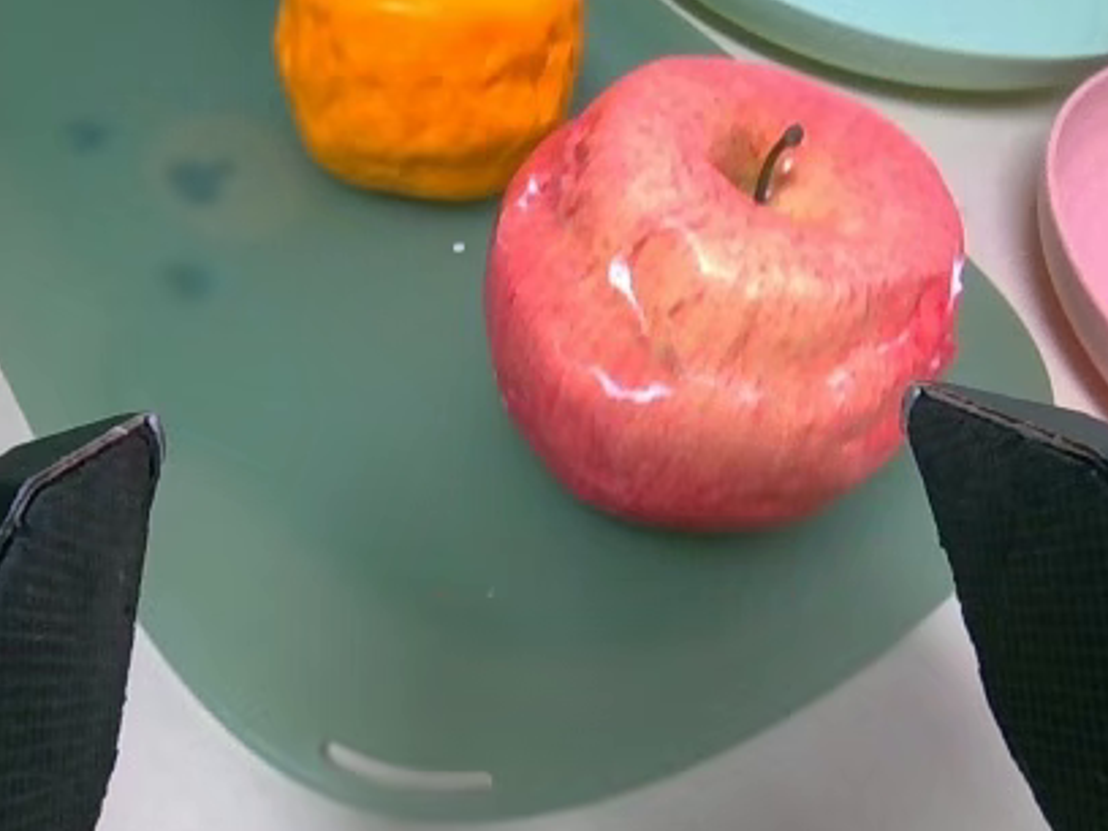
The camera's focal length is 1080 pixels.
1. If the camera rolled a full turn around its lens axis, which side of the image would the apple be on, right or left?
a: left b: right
b
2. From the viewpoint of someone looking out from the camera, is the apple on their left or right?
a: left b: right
b
